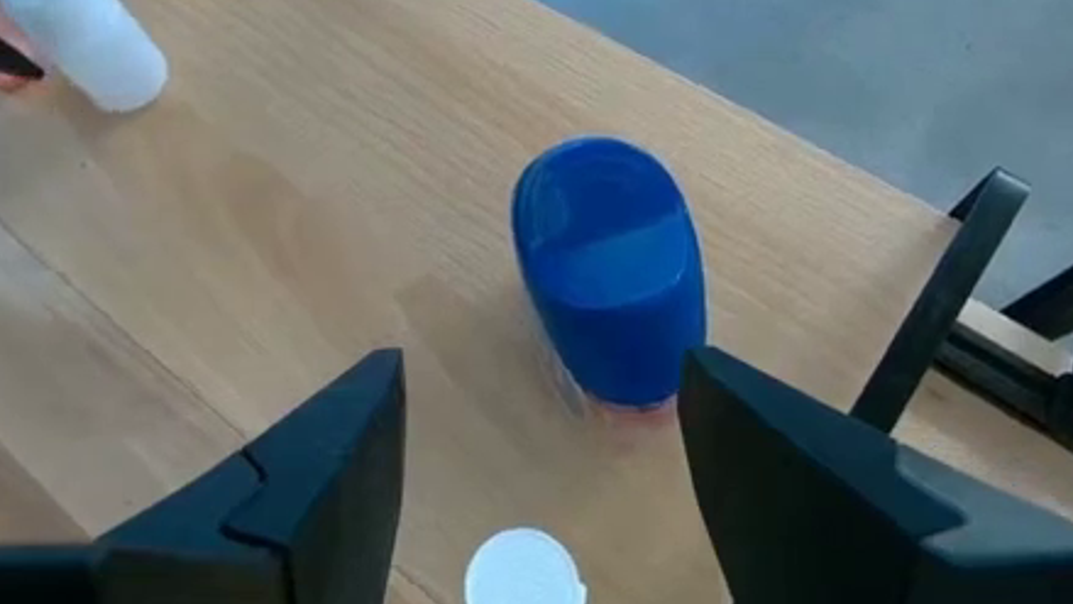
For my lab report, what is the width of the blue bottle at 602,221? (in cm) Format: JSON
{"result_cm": 3.8}
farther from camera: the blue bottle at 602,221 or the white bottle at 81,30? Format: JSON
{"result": "white bottle"}
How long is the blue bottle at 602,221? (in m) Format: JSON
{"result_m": 0.065}
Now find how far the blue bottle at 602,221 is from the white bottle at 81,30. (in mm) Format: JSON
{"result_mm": 213}
